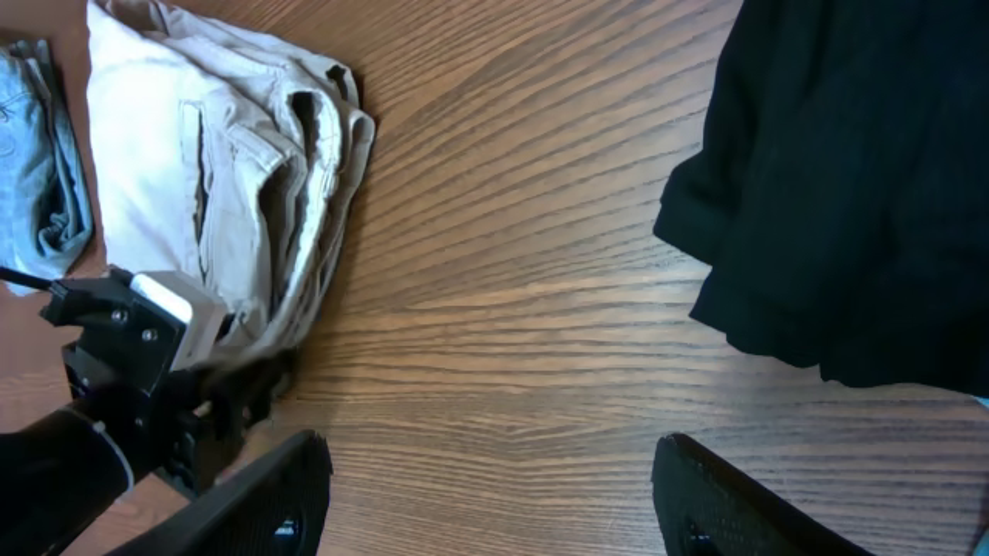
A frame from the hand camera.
Relative to the jaws, the side-to-side position of the black garment @ x=866, y=186 is 11.8 centimetres right.
Only counting the approach direction, the black garment @ x=866, y=186 is forward of the fingertip plane by 8.3 centimetres.
